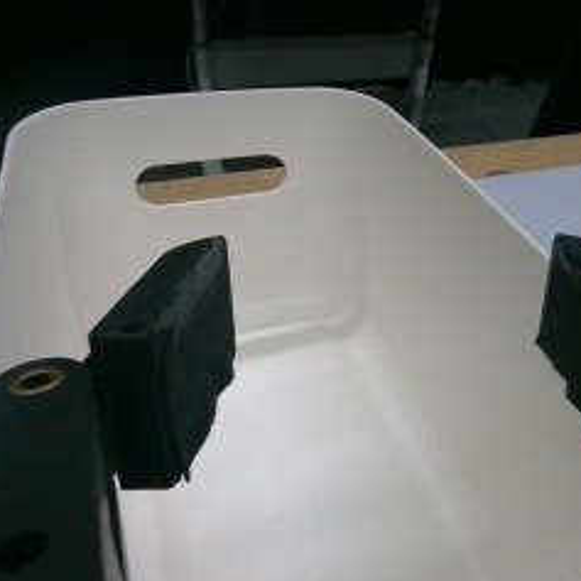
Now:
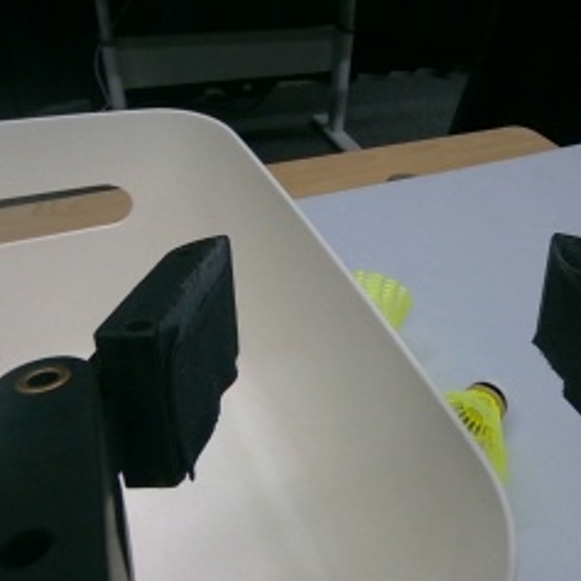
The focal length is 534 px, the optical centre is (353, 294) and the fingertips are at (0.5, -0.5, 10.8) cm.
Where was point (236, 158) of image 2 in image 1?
[396, 134]
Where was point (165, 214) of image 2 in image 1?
[313, 186]
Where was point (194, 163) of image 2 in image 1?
[347, 139]
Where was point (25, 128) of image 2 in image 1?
[206, 100]
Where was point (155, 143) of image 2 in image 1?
[314, 118]
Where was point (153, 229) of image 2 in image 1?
[300, 199]
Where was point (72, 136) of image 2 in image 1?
[245, 109]
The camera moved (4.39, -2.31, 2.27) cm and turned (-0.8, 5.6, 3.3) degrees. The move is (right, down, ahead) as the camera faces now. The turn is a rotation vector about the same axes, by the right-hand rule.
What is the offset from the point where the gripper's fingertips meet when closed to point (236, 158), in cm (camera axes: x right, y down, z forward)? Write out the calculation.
Same point in image 1: (396, 134)
Lens distortion: small
Without the rotation = (396, 134) rotated by (0.8, -5.6, -3.3) degrees = (334, 125)
Disparity in x = 334 − 236 = 98 px
Pixels from centre = 334 − 353 = -19 px
Depth = (focal length × move right − pixels from centre × move ahead) ÷ disparity = (534 × 4.39 − (-19) × 2.27) ÷ 98 = (2344.26 − (-43.13)) ÷ 98 = 2387.39 ÷ 98 = 24.4 cm
Right of the camera = (x − centre x) × depth ÷ focal length = (236 − 353) × 24.4 ÷ 534 = -5.3 cm
Down from the camera = (y − centre y) × depth ÷ focal length = (158 − 294) × 24.4 ÷ 534 = -6.2 cm
From the fingertips = (right, down, depth) − fingertips = (-5.3, -6.2, 24.4) − (0.5, -0.5, 10.8) = (-5.8, -5.7, 13.6) cm
Would closing now pinch that exact spot? no
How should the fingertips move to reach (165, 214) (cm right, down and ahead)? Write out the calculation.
Same point in image 1: (313, 186)
Lens distortion: small
Without the rotation = (313, 186) rotated by (0.8, -5.6, -3.3) degrees = (253, 181)
Disparity in x = 253 − 165 = 88 px
Pixels from centre = 253 − 353 = -100 px
Depth = (focal length × move right − pixels from centre × move ahead) ÷ disparity = (534 × 4.39 − (-100) × 2.27) ÷ 88 = (2344.26 − (-227)) ÷ 88 = 2571.26 ÷ 88 = 29.2 cm
Right of the camera = (x − centre x) × depth ÷ focal length = (165 − 353) × 29.2 ÷ 534 = -10.3 cm
Down from the camera = (y − centre y) × depth ÷ focal length = (214 − 294) × 29.2 ÷ 534 = -4.4 cm
From the fingertips = (right, down, depth) − fingertips = (-10.3, -4.4, 29.2) − (0.5, -0.5, 10.8) = (-10.8, -3.9, 18.4) cm
Would closing now pinch that exact spot? no
